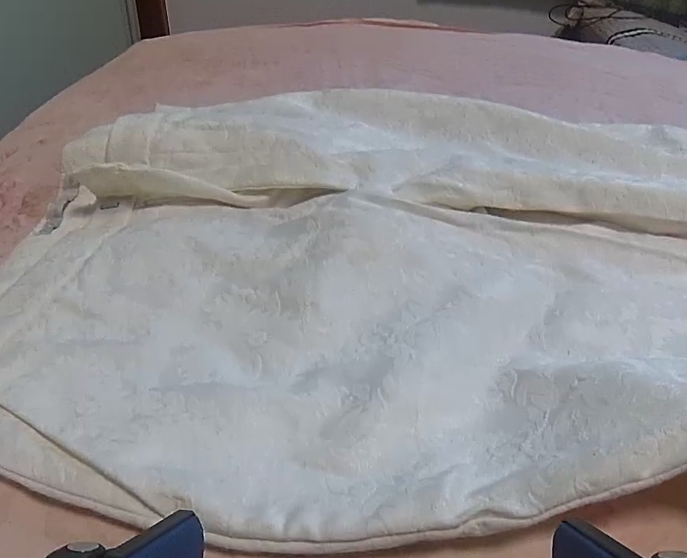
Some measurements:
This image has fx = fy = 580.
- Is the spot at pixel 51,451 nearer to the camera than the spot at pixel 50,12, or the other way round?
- The spot at pixel 51,451.
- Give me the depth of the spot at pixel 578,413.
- 19.8 centimetres.
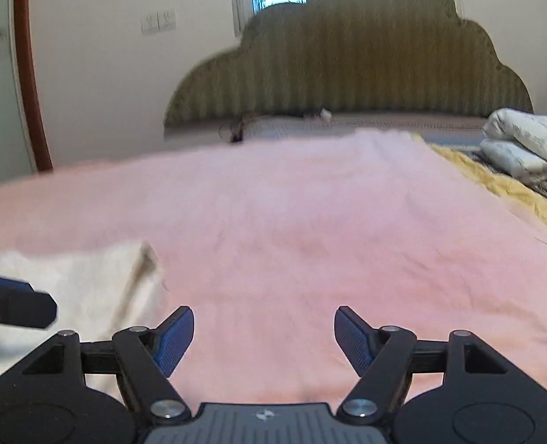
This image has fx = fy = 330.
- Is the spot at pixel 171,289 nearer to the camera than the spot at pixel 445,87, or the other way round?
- The spot at pixel 171,289.
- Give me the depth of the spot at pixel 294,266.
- 34.0 centimetres.
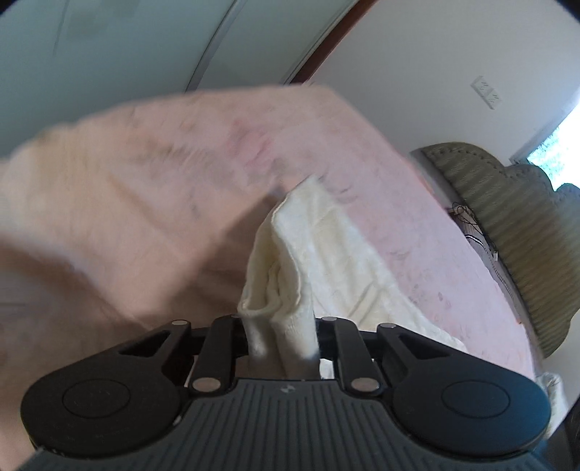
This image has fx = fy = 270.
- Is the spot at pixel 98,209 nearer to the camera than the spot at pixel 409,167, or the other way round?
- The spot at pixel 98,209.
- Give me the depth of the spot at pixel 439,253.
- 49.2 centimetres.
